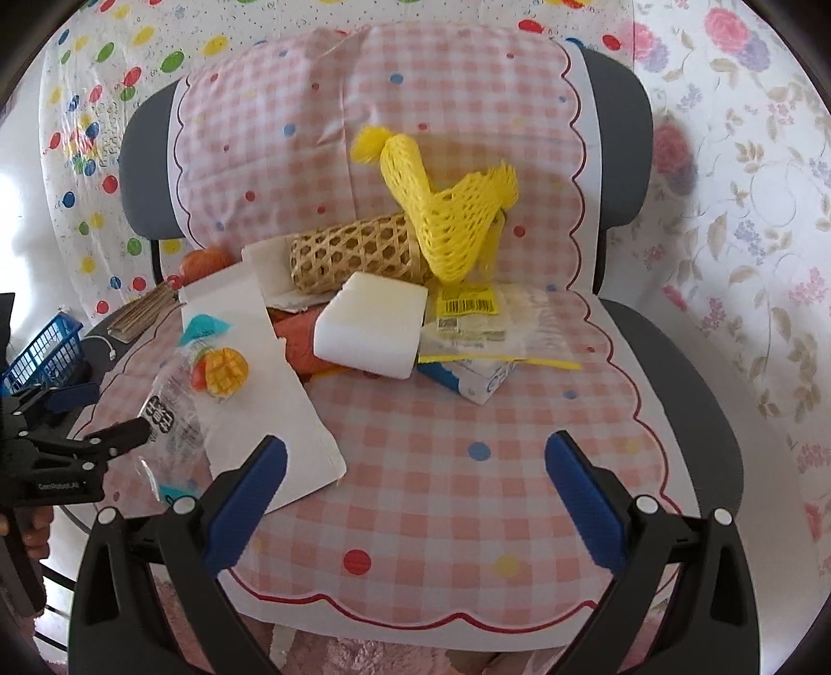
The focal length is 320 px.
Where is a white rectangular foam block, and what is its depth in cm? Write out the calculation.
Pixel: (367, 329)
Edge pixels: (322, 312), (419, 334)
Apparent span = sqrt((419 - 322)^2 + (334 - 312)^2) = 99 px
Real span: about 6.8 cm
Depth = focal length * real span / apparent span = 320 * 6.8 / 99 = 22.0 cm
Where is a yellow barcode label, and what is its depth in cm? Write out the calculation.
Pixel: (460, 301)
Edge pixels: (437, 302), (495, 299)
Apparent span = sqrt((495 - 437)^2 + (302 - 299)^2) = 58 px
Real span: about 4.9 cm
Depth = focal length * real span / apparent span = 320 * 4.9 / 58 = 27.0 cm
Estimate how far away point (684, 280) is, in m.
0.422
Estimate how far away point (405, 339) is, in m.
0.208
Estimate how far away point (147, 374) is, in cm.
25.3
